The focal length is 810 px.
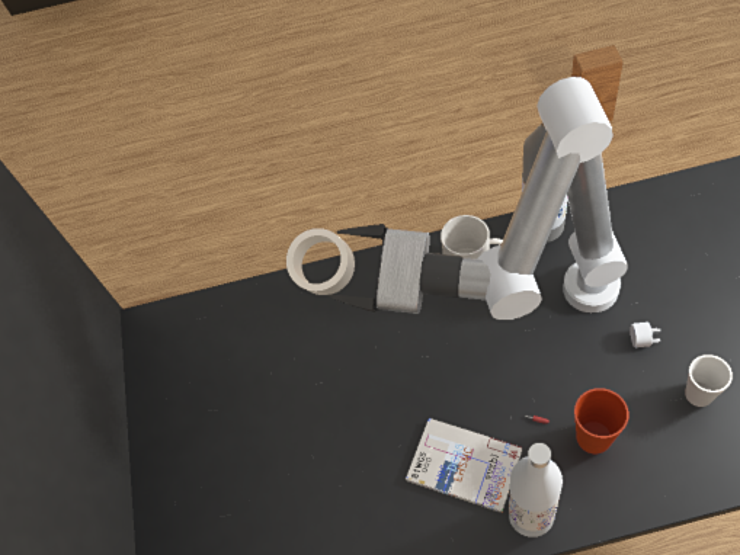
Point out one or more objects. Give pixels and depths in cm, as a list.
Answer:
- book (464,465): 136.7 cm
- cup (707,378): 137.7 cm
- charger (643,334): 141.9 cm
- bottle (534,491): 112.7 cm

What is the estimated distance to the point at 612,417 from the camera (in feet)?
4.387

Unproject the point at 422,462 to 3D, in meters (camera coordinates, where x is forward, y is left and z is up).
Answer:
(1.381, -0.091, -0.321)

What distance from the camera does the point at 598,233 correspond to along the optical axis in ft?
4.294

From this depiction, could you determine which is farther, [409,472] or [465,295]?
[409,472]

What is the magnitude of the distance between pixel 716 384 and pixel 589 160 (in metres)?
0.502

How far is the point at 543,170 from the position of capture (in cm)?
112.0

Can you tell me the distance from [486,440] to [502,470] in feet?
0.193

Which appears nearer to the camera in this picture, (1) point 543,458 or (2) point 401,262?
(1) point 543,458

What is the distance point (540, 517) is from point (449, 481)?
0.199 m

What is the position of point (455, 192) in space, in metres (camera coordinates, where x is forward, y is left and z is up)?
(2.865, -0.306, 0.300)

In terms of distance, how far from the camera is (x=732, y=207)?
5.186ft

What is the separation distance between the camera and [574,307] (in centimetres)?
150.5

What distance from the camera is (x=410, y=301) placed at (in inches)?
47.81

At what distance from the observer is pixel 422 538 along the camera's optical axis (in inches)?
52.08

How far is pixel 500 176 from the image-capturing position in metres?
2.875

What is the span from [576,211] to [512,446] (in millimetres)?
418
